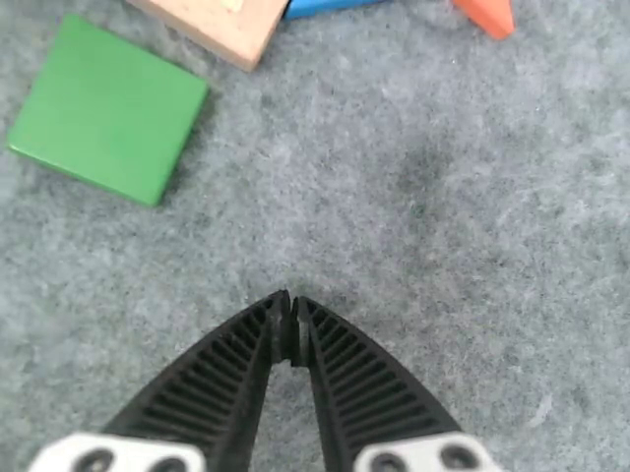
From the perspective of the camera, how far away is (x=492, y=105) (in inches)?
5.92

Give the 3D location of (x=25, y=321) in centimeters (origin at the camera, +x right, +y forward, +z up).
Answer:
(-7.5, 11.1, -2.1)

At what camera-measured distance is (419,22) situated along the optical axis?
142mm

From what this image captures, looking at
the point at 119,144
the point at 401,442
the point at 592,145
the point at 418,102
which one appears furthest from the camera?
the point at 592,145

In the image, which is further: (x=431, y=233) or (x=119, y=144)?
(x=431, y=233)

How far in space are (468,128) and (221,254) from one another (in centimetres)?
9.0

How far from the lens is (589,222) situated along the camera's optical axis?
16.5 cm

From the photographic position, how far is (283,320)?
0.381 feet

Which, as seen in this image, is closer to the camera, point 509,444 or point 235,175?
point 235,175

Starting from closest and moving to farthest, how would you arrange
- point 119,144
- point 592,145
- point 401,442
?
point 401,442 → point 119,144 → point 592,145

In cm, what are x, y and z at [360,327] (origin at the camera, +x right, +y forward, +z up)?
(1.1, 13.8, -2.9)

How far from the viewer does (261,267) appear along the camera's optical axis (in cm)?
12.8

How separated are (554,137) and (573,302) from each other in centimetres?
6.1

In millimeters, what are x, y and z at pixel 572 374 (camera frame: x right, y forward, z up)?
(91, 165, -51)

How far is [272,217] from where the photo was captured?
0.423ft

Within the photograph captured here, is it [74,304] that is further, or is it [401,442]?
[74,304]

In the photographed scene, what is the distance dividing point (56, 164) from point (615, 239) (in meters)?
0.186

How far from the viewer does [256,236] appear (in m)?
0.128

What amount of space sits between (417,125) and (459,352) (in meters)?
0.077

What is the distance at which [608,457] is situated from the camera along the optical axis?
0.172 meters

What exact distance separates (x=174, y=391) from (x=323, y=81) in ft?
0.308

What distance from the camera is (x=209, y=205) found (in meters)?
0.123

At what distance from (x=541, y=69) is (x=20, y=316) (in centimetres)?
17.7
